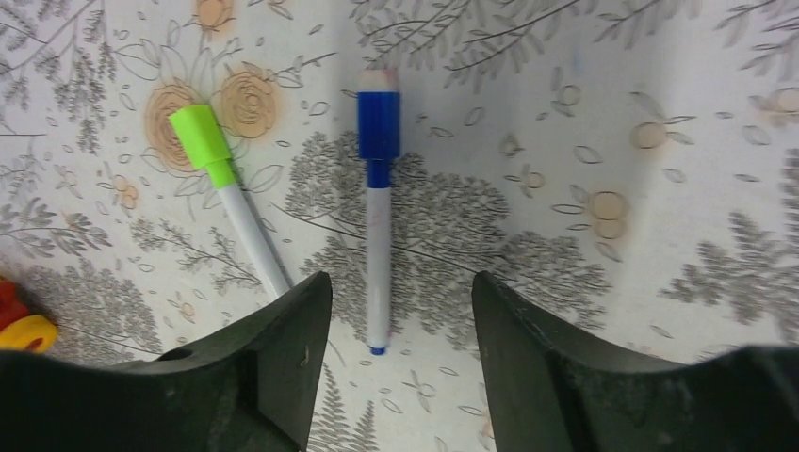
**Question:** In standard image coordinates, is the x value of the small yellowish cap at pixel (195, 126) greater than half the image width?
A) no
B) yes
**Answer:** A) no

**Question:** Relative to the small yellowish cap at pixel (195, 126), which way, left or right in the camera view, is the gripper's sideways misalignment?
A) left
B) right
**Answer:** B) right

